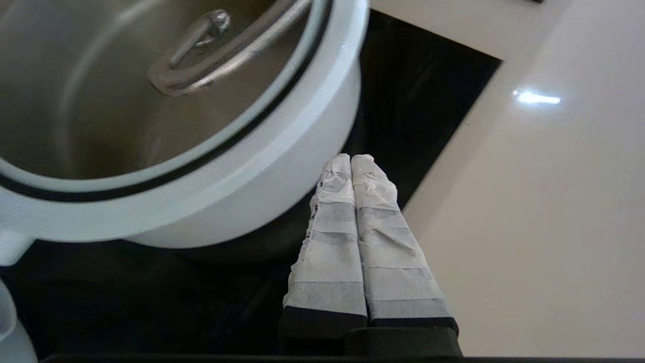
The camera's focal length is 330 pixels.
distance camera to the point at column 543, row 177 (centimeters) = 29
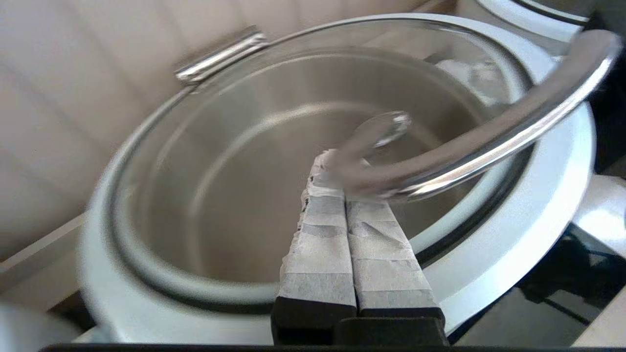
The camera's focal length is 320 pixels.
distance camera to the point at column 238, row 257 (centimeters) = 34
